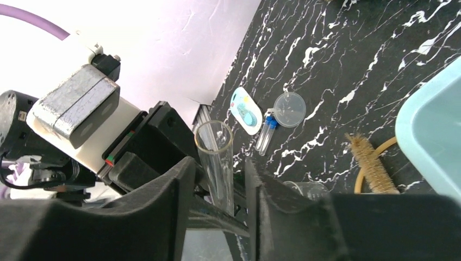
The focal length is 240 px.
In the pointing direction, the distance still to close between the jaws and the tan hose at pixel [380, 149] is 9.9 centimetres.
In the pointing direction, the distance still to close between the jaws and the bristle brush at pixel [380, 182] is 5.5 centimetres.
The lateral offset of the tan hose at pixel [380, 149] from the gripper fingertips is 20.9 centimetres to the right.
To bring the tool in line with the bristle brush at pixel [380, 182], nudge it right.
